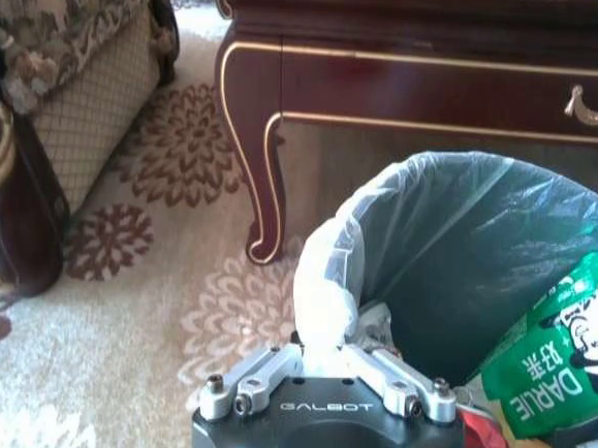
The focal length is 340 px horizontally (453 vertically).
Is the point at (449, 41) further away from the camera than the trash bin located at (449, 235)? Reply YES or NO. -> YES.
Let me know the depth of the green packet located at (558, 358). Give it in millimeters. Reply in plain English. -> The distance from the camera to the green packet located at (558, 358) comes out to 232 mm.
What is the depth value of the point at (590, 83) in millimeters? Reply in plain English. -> The depth of the point at (590, 83) is 562 mm.
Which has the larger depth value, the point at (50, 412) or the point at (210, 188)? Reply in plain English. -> From the camera's viewpoint, the farther of the point at (50, 412) and the point at (210, 188) is the point at (210, 188).
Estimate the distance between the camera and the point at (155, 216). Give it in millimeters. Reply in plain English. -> The distance between the lens and the point at (155, 216) is 932 mm.
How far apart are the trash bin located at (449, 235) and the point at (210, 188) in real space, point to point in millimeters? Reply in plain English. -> A string stretched from the trash bin located at (449, 235) to the point at (210, 188) would measure 847 mm.
